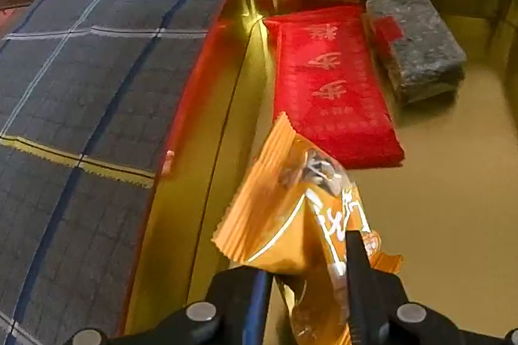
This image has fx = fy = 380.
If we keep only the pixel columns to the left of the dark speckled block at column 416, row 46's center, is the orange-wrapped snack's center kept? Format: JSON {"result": "yes"}
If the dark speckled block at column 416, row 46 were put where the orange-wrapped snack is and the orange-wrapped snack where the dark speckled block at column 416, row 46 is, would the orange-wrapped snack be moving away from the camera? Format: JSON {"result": "yes"}
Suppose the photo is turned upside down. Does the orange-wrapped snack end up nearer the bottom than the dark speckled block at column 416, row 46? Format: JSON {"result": "no"}
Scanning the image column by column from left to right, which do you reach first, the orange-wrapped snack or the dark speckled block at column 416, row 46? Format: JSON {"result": "the orange-wrapped snack"}
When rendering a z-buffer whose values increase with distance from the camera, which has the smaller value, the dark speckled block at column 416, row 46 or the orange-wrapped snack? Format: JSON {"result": "the orange-wrapped snack"}
